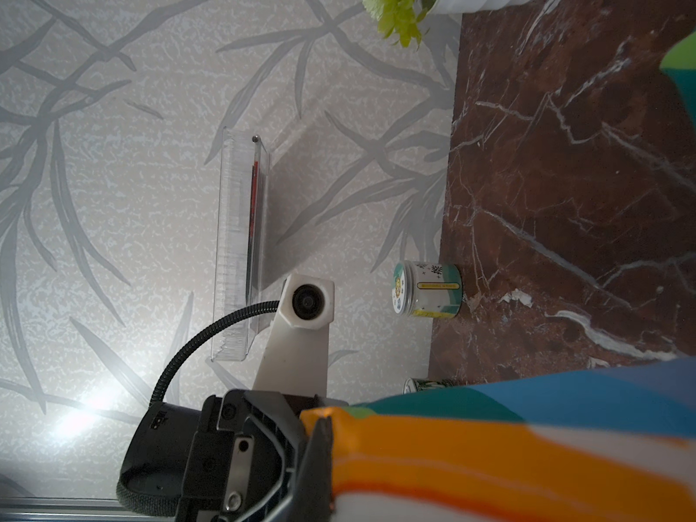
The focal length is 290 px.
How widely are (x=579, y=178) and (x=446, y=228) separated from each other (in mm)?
261

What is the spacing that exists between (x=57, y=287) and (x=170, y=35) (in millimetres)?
500

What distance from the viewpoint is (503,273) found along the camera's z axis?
35.6cm

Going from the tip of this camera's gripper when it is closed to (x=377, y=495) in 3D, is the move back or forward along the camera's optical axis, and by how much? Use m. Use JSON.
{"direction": "back", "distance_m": 0.025}

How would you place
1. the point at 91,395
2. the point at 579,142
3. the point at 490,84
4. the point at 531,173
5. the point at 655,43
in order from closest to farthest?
the point at 655,43, the point at 579,142, the point at 531,173, the point at 490,84, the point at 91,395

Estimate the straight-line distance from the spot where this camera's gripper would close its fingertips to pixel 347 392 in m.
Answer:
0.58

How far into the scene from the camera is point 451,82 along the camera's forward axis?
57.3 centimetres

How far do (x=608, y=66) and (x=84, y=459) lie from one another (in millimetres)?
995

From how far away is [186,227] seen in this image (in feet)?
1.83

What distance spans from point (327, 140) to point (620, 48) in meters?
0.42

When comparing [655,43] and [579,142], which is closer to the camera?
[655,43]

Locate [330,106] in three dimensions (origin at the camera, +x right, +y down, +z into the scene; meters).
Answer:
(-0.034, -0.275, 0.560)

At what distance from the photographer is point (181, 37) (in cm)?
52.0

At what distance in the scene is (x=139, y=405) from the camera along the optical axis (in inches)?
23.14

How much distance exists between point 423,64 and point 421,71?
1.3cm

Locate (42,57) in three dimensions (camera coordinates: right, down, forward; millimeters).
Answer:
(-550, -345, 500)

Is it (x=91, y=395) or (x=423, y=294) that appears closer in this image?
(x=423, y=294)

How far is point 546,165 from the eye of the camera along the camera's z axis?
29.8 centimetres

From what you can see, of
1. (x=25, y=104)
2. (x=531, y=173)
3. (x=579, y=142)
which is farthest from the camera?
(x=25, y=104)

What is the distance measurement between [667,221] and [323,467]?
0.825 feet

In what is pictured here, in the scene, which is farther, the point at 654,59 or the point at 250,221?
the point at 250,221

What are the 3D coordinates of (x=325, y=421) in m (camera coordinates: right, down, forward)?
(-0.007, 0.045, 0.088)

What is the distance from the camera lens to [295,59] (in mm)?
544

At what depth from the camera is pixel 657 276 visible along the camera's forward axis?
200 millimetres

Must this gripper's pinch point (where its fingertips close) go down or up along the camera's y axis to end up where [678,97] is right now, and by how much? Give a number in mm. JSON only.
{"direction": "up", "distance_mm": 146}

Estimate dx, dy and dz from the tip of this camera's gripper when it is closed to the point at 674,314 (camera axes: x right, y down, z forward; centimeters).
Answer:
(20.3, -2.1, 9.6)

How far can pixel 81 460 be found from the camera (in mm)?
588
